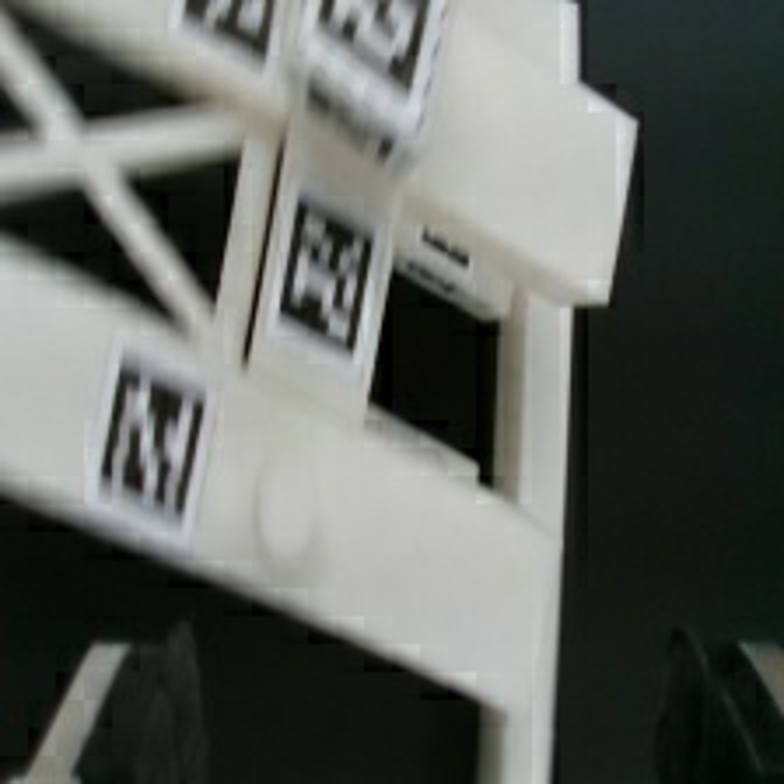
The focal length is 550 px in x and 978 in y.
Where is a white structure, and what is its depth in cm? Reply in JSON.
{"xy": [267, 481], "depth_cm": 13.2}
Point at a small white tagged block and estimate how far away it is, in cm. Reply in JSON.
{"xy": [369, 68], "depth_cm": 10.8}
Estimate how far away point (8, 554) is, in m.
0.218
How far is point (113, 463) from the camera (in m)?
0.131
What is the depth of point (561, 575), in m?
0.260
